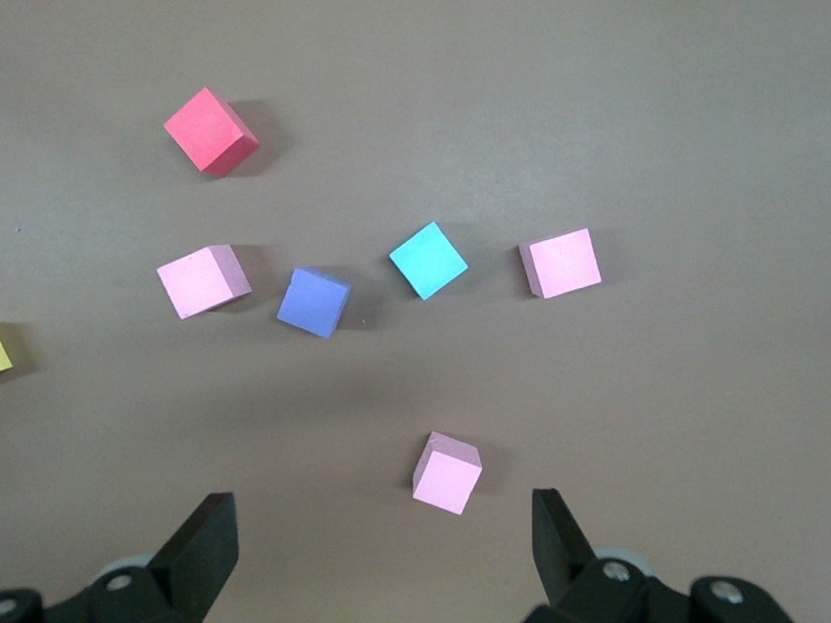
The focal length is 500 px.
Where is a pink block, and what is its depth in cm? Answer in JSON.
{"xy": [205, 126], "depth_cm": 50.4}
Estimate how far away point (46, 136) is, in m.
0.565
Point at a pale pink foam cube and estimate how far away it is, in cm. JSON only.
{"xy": [448, 467], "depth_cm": 55.4}
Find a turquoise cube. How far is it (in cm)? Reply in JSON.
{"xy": [429, 260], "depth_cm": 52.3}
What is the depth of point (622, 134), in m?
0.559
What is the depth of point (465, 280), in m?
0.584
